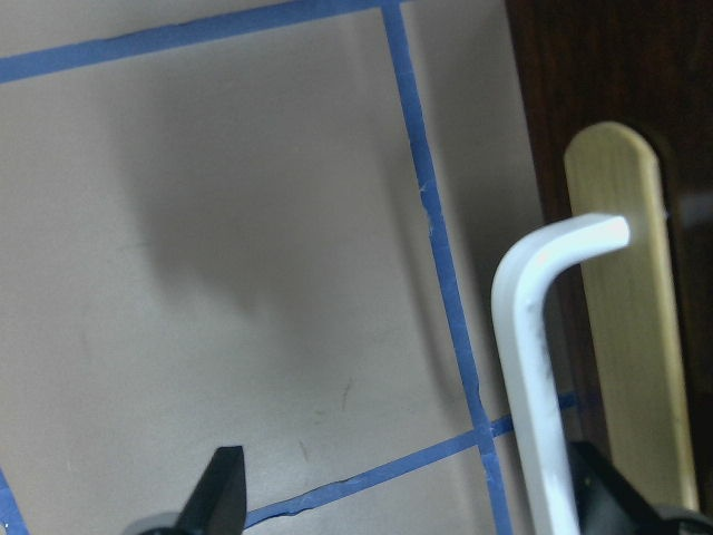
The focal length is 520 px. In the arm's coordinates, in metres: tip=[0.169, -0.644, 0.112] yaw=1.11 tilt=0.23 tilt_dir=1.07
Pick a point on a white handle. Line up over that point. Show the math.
White handle: pixel (568, 242)
Going straight down, the gripper lands at: (335, 354)
Error right in the picture ~ 0.059 m
Error up in the picture ~ 0.064 m
Picture right, in the arm's axes = (cos(yaw), sin(yaw)) = (cos(1.11), sin(1.11)) = (0.445, 0.896)
Picture up, in the arm's axes = (-sin(yaw), cos(yaw)) = (-0.896, 0.445)
Move = error right * picture right + error up * picture up = 0.059 * (0.445, 0.896) + 0.064 * (-0.896, 0.445) = (-0.031, 0.081) m
New position = tip + move = (0.169, -0.644) + (-0.031, 0.081) = (0.138, -0.563) m
Distance to move = sqrt((-0.031)**2 + 0.081**2) = 0.087 m
Lined up before moving (within 0.02 m)? 0.087 >= 0.02, so no
